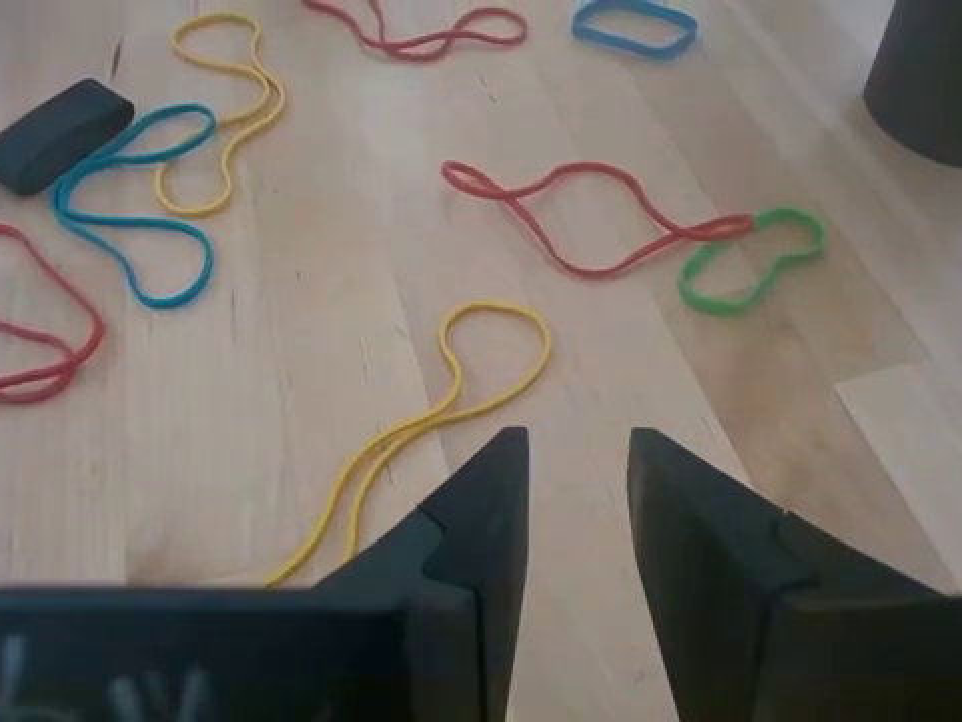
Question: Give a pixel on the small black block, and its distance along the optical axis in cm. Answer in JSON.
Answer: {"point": [57, 131], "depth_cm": 25}

